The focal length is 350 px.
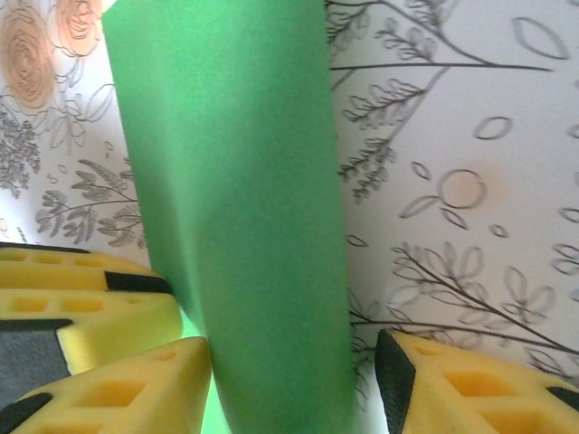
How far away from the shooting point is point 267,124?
0.074 m

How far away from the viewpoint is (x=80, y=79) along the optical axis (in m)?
0.131

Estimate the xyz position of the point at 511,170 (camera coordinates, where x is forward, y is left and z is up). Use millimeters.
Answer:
(72, -45, 10)

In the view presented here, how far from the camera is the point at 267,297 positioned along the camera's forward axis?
81mm

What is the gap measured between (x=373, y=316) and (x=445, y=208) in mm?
34

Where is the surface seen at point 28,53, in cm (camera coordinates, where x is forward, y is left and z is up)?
(14.3, 10.8, 6.7)

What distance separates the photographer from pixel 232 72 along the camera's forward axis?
0.073m

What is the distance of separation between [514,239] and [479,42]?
41 millimetres

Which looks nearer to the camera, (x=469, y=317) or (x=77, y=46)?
(x=469, y=317)

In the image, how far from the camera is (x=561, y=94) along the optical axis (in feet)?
0.215

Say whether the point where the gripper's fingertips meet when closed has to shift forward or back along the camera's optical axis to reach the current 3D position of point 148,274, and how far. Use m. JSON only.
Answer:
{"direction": "forward", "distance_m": 0.033}

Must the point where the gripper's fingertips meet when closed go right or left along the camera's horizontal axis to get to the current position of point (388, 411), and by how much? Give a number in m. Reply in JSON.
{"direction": "right", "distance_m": 0.023}

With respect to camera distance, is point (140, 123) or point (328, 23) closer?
point (328, 23)

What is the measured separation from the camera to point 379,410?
0.099 m

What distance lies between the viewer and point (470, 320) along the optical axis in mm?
82

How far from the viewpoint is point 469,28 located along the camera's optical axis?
70 mm

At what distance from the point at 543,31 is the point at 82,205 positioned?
161 millimetres

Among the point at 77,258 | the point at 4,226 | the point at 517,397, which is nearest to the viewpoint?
the point at 517,397

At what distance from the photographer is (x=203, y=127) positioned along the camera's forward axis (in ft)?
0.257

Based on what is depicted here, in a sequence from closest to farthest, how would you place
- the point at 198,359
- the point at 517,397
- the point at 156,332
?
the point at 517,397 < the point at 198,359 < the point at 156,332

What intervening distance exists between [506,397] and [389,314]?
0.034 meters

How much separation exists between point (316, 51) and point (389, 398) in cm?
8.2

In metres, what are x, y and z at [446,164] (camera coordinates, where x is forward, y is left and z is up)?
(0.078, -0.034, 0.012)

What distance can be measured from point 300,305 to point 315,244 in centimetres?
1.5

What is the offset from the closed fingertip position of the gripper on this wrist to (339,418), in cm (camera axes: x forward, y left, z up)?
(0.0, -1.2, -1.8)

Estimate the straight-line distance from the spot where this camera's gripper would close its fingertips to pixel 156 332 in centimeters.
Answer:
4.4
